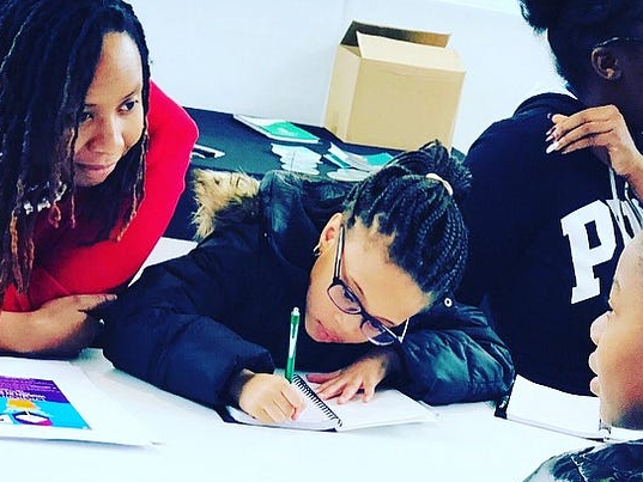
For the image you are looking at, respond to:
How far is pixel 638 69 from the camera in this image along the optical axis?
2.28 m

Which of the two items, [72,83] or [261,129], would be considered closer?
[72,83]

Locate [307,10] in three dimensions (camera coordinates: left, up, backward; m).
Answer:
(0.04, 0.65, -3.48)

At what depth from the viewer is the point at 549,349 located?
2288 mm

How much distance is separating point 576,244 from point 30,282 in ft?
3.20

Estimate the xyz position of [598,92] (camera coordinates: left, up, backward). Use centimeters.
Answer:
(-52, 28, -234)

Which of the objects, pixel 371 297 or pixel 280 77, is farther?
pixel 280 77

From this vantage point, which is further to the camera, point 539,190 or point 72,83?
point 539,190

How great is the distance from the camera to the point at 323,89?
3.54 metres

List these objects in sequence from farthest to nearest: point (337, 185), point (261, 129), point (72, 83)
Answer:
point (261, 129), point (337, 185), point (72, 83)

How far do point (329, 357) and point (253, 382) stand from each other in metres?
0.24

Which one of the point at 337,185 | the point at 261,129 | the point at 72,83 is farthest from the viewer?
the point at 261,129

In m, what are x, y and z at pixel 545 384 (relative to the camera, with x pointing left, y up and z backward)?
(-0.41, -0.27, -2.29)

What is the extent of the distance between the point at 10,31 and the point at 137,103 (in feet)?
0.66

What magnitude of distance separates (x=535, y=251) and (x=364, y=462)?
733 millimetres

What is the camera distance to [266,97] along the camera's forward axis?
3.49 meters

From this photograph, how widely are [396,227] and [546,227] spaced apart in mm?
554

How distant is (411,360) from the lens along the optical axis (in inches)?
75.2

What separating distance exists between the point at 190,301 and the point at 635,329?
78 cm

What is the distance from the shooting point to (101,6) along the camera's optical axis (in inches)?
68.3

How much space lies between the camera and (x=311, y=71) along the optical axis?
11.6ft

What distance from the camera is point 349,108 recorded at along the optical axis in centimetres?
338

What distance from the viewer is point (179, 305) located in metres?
1.83
